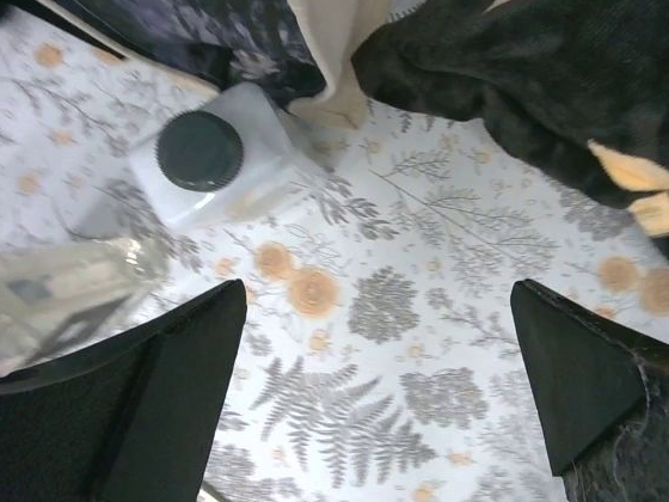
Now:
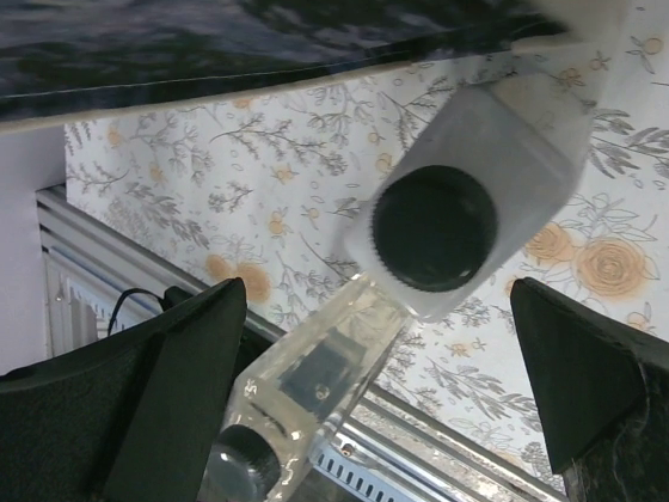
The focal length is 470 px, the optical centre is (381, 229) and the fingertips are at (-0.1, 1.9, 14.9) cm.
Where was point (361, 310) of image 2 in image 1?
[87, 267]
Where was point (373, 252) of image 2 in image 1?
[151, 163]
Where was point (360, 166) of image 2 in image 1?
[142, 156]
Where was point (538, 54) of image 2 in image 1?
[307, 123]
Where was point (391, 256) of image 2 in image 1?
[167, 159]
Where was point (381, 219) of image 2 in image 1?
[167, 135]
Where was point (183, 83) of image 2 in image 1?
out of view
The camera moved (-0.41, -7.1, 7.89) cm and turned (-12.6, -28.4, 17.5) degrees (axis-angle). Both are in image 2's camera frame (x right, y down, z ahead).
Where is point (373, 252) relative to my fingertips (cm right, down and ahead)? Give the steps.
In image 1: (151, 163)
Lens distortion: small
Without the rotation = (151, 163) rotated by (12.6, 28.4, -17.5) degrees = (370, 100)
Disparity in y = 100 - 252 = -152 px
Pixels from centre = 100 - 229 = -129 px
Depth = (focal length * move down - pixels from centre * move ahead) / disparity = (470 * (-7.1) - (-129) * 7.89) / (-152) = (-3337 - (-1017.81)) / (-152) = -2319.19 / (-152) = 15.3 cm
Right of the camera = (x - centre x) * depth / focal length = (373 - 381) * 15.3 / 470 = -0.3 cm
Down from the camera = (y - centre y) * depth / focal length = (252 - 229) * 15.3 / 470 = 0.7 cm
From the fingertips = (right, down, depth) - fingertips = (-0.3, 0.7, 15.3) - (-0.1, 1.9, 14.9) = (-0.2, -1.2, 0.4) cm
Between the fingers? maybe
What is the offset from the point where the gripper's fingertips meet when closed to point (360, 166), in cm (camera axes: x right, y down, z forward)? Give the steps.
In image 1: (142, 156)
Lens distortion: small
Without the rotation = (142, 156) rotated by (12.6, 28.4, -17.5) degrees = (361, 97)
Disparity in y = 97 - 166 = -69 px
Pixels from centre = 97 - 229 = -132 px
Depth = (focal length * move down - pixels from centre * move ahead) / disparity = (470 * (-7.1) - (-132) * 7.89) / (-69) = (-3337 - (-1041.48)) / (-69) = -2295.52 / (-69) = 33.3 cm
Right of the camera = (x - centre x) * depth / focal length = (360 - 381) * 33.3 / 470 = -1.5 cm
Down from the camera = (y - centre y) * depth / focal length = (166 - 229) * 33.3 / 470 = -4.5 cm
From the fingertips = (right, down, depth) - fingertips = (-1.5, -4.5, 33.3) - (-0.1, 1.9, 14.9) = (-1.4, -6.4, 18.4) cm
Between the fingers? no
